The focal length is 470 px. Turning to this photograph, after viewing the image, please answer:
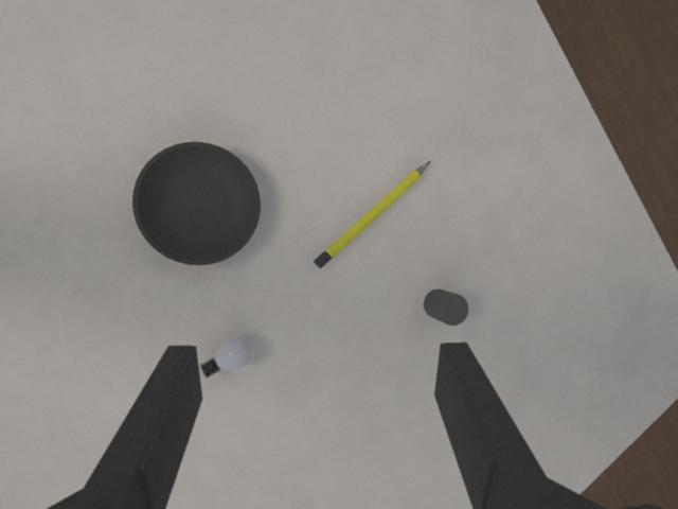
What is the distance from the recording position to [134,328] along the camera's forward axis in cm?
33.1

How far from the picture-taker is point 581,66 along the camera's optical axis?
1318mm

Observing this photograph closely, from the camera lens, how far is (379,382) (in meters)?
0.38

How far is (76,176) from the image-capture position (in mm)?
315

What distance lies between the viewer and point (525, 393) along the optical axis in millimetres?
420

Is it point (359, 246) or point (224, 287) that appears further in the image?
point (359, 246)

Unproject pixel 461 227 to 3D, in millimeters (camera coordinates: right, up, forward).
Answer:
(103, 23, 392)

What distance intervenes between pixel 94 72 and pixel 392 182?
22.5cm

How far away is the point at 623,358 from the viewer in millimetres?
445

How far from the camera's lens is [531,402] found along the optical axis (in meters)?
0.42

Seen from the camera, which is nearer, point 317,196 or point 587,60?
point 317,196

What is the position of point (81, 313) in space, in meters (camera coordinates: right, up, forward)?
(-0.178, -0.041, 0.321)

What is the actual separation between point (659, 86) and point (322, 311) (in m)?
1.51

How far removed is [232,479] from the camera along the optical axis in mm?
356

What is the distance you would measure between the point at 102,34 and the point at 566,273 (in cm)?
41.5

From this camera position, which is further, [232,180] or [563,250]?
[563,250]

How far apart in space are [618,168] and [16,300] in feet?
1.64

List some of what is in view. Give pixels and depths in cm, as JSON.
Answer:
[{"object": "cap", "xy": [446, 306], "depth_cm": 36.0}, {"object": "pen", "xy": [370, 216], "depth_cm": 36.2}, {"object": "bowl", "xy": [196, 203], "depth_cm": 33.2}, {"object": "bulb", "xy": [229, 356], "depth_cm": 32.7}]
